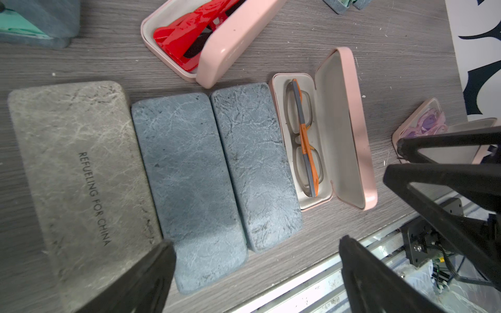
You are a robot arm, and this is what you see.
Question: Is the beige case located at x=78, y=176 less than 30cm from the gripper's fingertips? (Y/N)
Answer: Y

